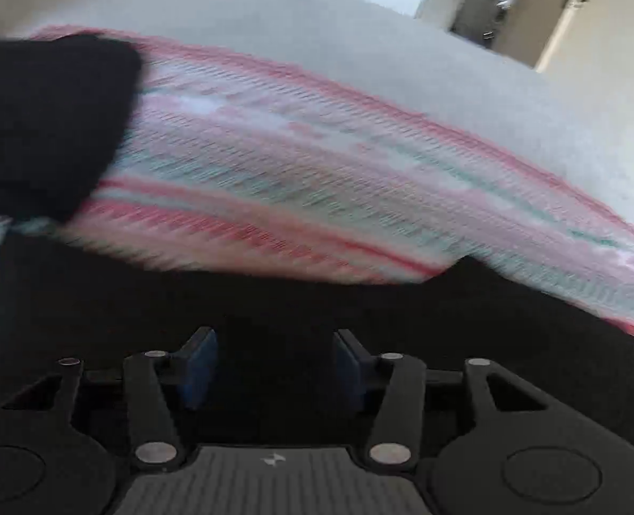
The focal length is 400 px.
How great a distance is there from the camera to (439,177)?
0.393 metres

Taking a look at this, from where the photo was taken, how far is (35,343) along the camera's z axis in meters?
0.154

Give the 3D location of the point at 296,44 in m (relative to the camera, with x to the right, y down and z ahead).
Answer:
(-0.025, -0.321, 0.543)

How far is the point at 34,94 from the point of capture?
228mm

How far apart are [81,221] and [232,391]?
139 mm

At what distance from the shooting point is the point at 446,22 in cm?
312.6

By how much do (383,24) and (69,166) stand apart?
92.6 cm

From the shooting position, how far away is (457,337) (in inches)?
9.32

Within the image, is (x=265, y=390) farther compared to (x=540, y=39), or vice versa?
(x=540, y=39)

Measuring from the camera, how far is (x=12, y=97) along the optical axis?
21.6 cm

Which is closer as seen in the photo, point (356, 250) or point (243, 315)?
point (243, 315)

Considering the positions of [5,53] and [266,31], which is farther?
[266,31]

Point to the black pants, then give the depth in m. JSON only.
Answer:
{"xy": [339, 308], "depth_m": 0.224}

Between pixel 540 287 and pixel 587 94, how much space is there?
1.882 meters

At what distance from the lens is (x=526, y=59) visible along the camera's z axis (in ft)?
6.270

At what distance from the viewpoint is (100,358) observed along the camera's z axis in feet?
0.514

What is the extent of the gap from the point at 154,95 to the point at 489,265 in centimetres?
33.7

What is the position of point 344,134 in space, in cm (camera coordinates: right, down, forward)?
(2.9, -12.1, 38.4)
